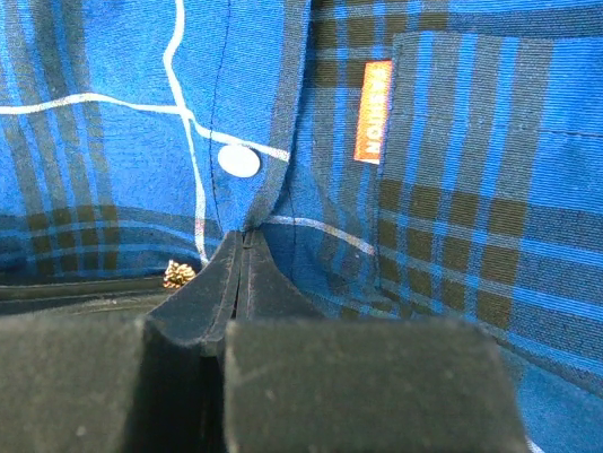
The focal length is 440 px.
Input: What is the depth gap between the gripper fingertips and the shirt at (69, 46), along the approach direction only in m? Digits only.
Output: 0.046
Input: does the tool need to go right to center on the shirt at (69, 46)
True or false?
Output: false
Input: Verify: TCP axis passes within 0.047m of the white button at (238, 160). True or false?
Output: true
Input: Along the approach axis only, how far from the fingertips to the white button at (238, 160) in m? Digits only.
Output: 0.009
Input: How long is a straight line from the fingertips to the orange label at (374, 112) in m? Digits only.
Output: 0.063
